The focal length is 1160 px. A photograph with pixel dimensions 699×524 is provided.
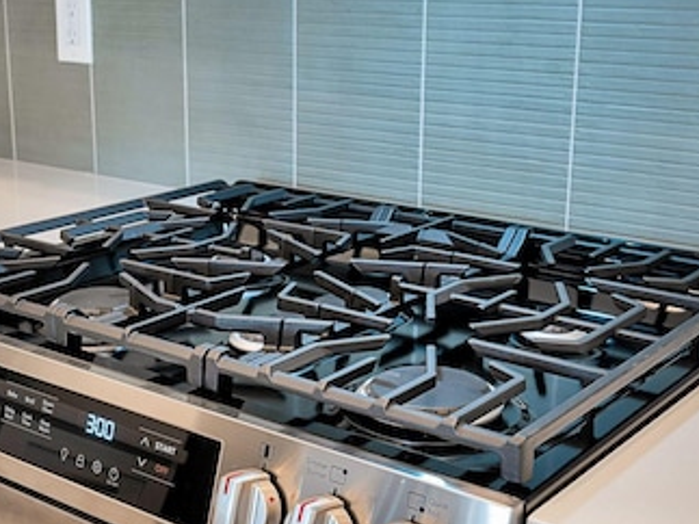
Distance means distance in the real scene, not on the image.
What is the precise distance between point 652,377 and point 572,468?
20cm

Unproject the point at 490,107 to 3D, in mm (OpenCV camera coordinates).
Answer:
(171, -189, 1440)

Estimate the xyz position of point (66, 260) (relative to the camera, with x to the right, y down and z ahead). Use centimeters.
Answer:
(-32, 0, 130)

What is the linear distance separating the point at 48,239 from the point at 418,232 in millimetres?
473

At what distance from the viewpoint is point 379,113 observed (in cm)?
154

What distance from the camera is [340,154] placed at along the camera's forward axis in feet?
5.23

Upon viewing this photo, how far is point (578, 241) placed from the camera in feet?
4.42

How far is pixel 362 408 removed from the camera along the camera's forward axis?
0.86 meters

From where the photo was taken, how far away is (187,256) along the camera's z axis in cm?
129

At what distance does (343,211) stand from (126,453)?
0.60 m

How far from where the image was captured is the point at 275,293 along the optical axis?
121cm

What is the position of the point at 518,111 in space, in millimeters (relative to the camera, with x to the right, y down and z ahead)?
(202, -181, 1420)

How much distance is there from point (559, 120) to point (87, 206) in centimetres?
69

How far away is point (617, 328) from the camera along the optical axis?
1.03 meters

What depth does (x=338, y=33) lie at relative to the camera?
1.55 meters

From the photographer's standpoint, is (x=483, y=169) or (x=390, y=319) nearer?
(x=390, y=319)

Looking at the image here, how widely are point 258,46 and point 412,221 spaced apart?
38 centimetres

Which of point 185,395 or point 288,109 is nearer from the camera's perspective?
point 185,395

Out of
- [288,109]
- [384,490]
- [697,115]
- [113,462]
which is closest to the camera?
[384,490]

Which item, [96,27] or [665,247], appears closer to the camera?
[665,247]

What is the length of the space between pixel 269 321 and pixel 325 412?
0.14 metres

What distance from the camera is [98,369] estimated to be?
1.02 meters

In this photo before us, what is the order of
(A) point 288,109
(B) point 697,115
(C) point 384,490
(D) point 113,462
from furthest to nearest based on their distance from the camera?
(A) point 288,109 → (B) point 697,115 → (D) point 113,462 → (C) point 384,490
